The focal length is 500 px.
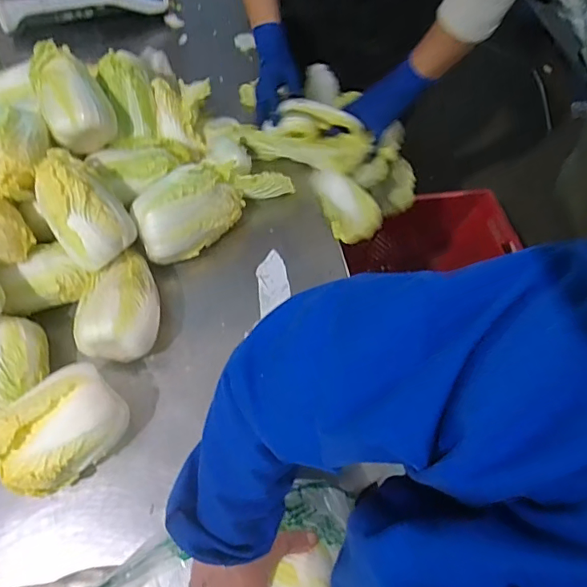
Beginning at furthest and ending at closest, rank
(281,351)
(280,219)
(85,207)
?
(280,219) → (85,207) → (281,351)

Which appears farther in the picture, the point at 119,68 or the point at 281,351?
the point at 119,68

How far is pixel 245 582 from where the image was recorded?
499 millimetres

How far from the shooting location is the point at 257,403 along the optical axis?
31.0 cm

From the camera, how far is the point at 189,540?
0.440 meters

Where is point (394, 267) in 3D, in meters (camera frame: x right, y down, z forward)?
(0.316, -0.082, 1.562)

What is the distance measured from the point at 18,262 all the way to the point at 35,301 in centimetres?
6.0

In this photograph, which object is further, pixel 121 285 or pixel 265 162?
pixel 265 162

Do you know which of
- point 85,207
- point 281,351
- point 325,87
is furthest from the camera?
point 325,87

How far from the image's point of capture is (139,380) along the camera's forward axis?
709 millimetres

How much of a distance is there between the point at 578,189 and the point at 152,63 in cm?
133.1

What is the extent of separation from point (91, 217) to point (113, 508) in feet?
1.256

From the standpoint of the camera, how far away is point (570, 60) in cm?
180.5

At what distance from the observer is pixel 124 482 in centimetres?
66.7

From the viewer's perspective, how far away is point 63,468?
596mm

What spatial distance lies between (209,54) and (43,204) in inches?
19.23

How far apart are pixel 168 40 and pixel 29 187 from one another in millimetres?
499

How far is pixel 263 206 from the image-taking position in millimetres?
819

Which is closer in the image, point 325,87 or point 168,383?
point 168,383

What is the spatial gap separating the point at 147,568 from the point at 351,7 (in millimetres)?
920

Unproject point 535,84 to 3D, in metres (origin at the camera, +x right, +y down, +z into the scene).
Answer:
(0.947, -0.819, 1.947)

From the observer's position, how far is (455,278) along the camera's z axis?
0.211 m

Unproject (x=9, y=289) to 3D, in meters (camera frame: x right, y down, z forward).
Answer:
(-0.396, -0.006, 0.692)
